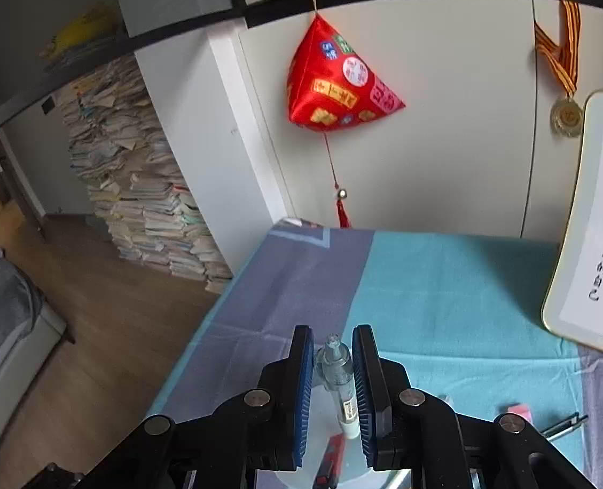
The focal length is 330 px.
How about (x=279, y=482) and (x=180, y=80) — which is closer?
(x=279, y=482)

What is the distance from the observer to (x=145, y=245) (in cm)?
137.0

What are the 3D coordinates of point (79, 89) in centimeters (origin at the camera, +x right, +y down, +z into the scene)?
(-83.6, -56.9, 91.9)

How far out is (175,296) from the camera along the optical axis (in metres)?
1.280

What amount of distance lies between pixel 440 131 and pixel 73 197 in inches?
110.60

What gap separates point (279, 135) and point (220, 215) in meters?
0.274

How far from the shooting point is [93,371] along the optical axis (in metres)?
1.062

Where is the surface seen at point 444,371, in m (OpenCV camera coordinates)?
(0.130, 0.118, 0.268)

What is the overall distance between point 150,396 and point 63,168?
6.948 ft

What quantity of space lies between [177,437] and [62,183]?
3.037 m

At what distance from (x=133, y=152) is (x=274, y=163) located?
1.888ft

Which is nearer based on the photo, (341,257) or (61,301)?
(341,257)

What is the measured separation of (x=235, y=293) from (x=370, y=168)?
14.29 inches

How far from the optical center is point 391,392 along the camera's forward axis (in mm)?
82

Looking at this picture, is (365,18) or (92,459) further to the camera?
(92,459)

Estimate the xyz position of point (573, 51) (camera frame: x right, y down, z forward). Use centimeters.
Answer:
(39.5, -29.5, 29.7)

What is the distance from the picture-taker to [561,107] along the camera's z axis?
0.364 metres

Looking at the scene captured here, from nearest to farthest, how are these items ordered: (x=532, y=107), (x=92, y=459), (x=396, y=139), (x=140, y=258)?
(x=532, y=107), (x=396, y=139), (x=92, y=459), (x=140, y=258)

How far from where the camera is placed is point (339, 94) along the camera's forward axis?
1.409ft

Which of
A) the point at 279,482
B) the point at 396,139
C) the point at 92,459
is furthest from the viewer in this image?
the point at 92,459

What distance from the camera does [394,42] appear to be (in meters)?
0.439

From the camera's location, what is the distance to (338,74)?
0.424m

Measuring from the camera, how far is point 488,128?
0.463 metres
